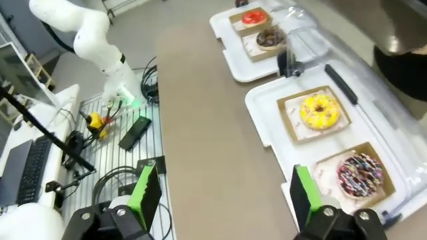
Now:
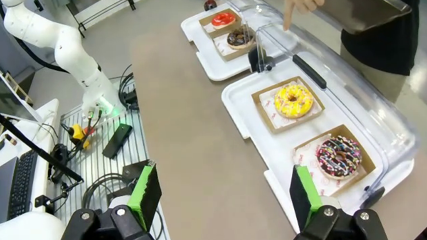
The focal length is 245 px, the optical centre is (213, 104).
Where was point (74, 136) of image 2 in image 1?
[91, 124]
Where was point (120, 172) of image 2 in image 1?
[134, 166]
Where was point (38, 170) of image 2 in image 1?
[52, 156]
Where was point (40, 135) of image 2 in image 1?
[57, 120]
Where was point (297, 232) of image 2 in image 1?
out of view
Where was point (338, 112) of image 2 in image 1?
[364, 129]
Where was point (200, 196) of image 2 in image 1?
[212, 202]
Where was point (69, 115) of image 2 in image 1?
[89, 102]
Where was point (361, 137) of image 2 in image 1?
[385, 157]
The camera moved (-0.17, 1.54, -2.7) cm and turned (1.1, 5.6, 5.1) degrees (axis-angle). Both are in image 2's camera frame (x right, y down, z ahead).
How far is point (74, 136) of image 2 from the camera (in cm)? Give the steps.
In image 1: (91, 124)
Lens distortion: too large to triangulate
Depth by eye ≈ 87.5 cm
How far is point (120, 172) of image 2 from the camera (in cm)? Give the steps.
In image 1: (134, 166)
Lens distortion: too large to triangulate
Depth by eye ≈ 79.5 cm
